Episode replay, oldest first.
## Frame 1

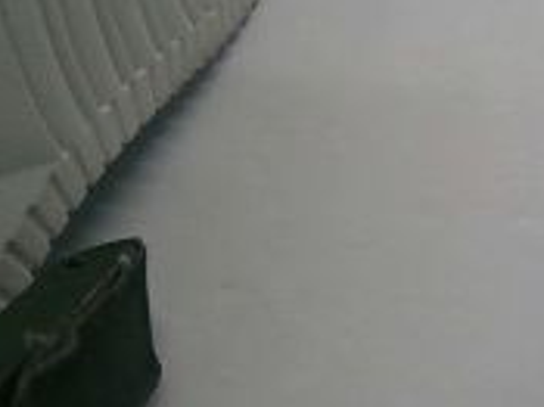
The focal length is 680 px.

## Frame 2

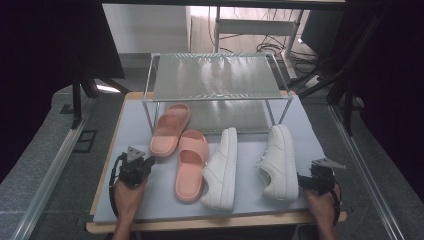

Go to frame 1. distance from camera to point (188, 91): 140 millimeters
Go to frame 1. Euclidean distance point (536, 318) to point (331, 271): 34 millimeters
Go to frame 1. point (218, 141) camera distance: 132 millimeters
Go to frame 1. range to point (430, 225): 116 millimeters
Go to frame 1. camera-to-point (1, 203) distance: 94 millimeters
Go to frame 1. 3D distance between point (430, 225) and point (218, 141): 44 millimeters
